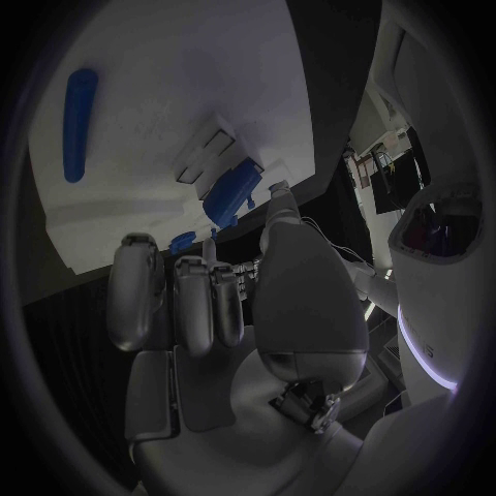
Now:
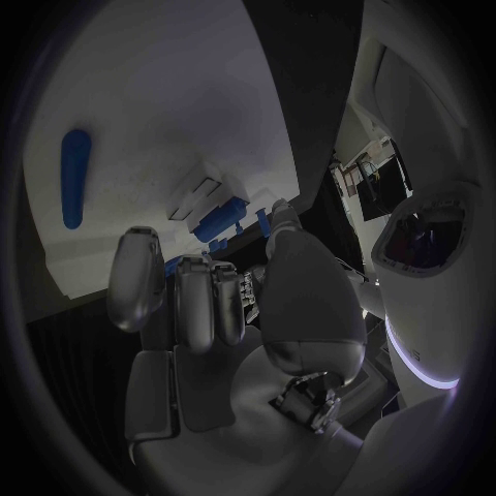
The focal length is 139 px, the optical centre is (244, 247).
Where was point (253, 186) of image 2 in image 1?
[268, 156]
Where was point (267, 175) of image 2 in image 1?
[283, 143]
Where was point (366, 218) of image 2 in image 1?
[378, 211]
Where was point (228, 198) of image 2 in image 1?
[242, 159]
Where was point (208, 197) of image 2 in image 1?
[220, 157]
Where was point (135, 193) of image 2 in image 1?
[141, 148]
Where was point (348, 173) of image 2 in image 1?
[362, 163]
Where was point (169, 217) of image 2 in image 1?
[177, 178]
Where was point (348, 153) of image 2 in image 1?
[363, 142]
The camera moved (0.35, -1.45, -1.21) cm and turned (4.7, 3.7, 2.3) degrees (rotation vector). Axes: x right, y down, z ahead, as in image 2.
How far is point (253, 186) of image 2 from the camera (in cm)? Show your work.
Match in image 1: (268, 156)
Lens distortion: too large to triangulate
Depth ≈ 17.8 cm
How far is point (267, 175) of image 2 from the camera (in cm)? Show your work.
Match in image 1: (283, 143)
Lens distortion: too large to triangulate
Depth ≈ 16.6 cm
